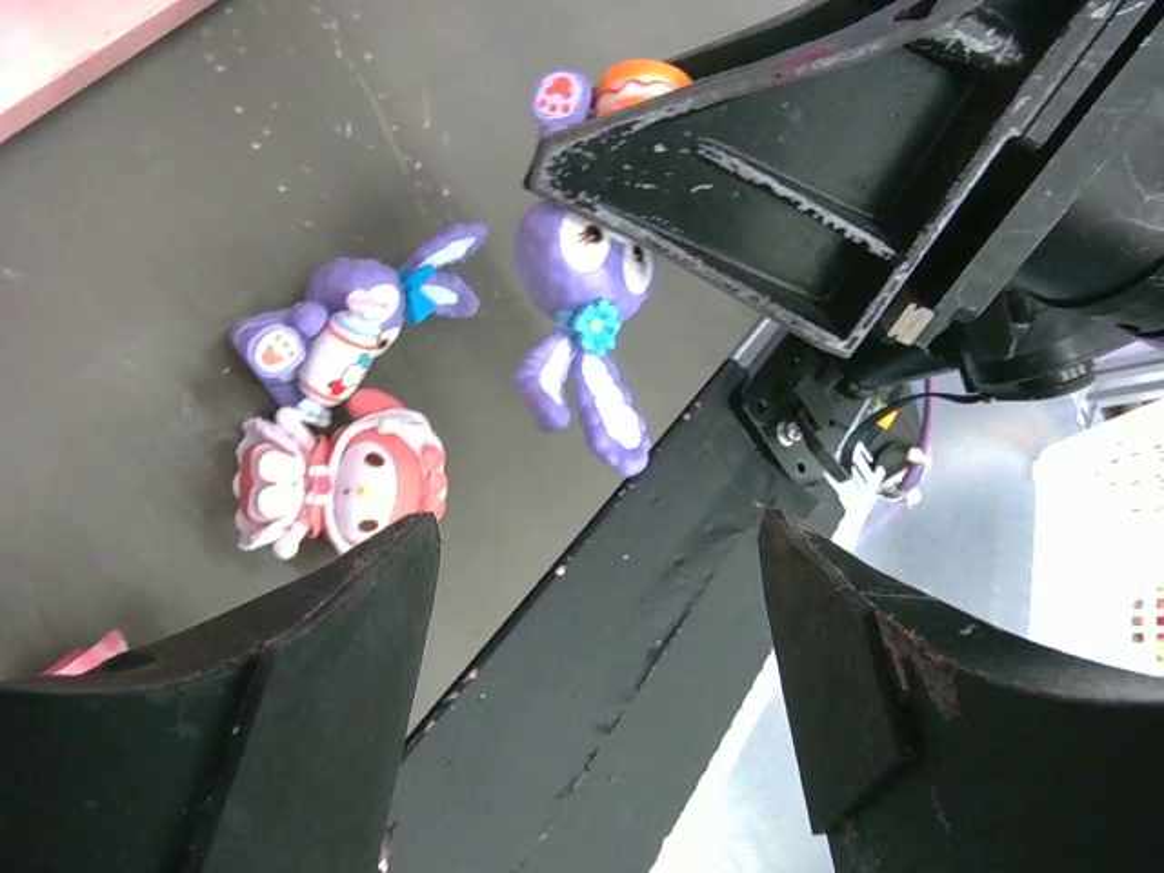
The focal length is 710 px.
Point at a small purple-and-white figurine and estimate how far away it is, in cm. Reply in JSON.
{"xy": [313, 350], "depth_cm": 20.7}
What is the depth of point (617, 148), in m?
0.147
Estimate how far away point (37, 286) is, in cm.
19.8
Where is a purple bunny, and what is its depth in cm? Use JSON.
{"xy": [273, 341], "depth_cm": 20.0}
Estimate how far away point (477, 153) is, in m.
0.293
